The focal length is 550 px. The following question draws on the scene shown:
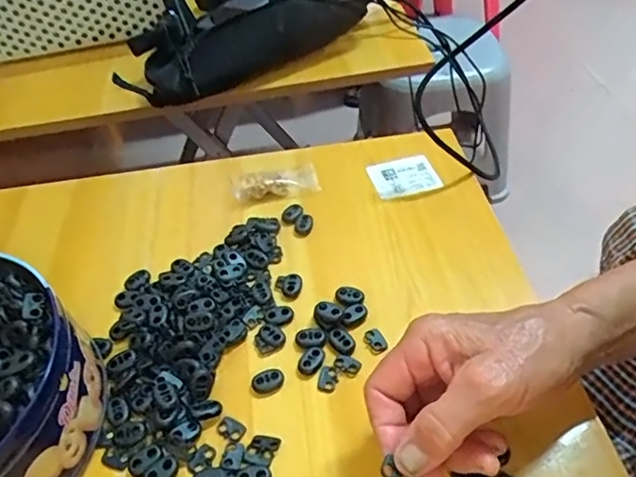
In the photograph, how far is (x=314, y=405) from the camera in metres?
0.358

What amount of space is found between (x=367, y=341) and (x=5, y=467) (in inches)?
8.95

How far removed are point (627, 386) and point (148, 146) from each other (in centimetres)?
131.9

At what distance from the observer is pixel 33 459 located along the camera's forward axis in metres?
0.296

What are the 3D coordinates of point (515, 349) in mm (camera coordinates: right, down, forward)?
(100, 56, 277)

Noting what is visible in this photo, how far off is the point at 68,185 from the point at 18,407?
295mm

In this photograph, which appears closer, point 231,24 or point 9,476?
point 9,476

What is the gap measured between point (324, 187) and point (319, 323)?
15.5 centimetres

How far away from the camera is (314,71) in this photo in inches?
25.39

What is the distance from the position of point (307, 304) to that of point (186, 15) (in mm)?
431

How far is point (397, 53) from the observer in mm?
675

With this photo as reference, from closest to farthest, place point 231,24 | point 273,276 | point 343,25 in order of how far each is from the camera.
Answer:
1. point 273,276
2. point 231,24
3. point 343,25

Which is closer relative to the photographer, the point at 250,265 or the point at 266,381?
the point at 266,381

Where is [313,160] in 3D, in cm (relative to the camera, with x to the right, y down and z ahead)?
(-0.4, -7.6, 53.0)

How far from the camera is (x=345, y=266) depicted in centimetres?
43.6

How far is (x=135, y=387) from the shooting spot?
14.63 inches

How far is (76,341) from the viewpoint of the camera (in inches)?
13.65

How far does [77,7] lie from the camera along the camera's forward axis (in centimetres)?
69.9

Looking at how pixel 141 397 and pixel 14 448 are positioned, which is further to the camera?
pixel 141 397

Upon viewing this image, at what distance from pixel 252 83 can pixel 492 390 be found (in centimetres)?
47.6

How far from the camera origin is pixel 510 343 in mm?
279

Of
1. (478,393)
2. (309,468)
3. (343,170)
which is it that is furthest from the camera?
(343,170)

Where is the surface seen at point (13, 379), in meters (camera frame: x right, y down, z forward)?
(-0.169, 0.079, 0.305)
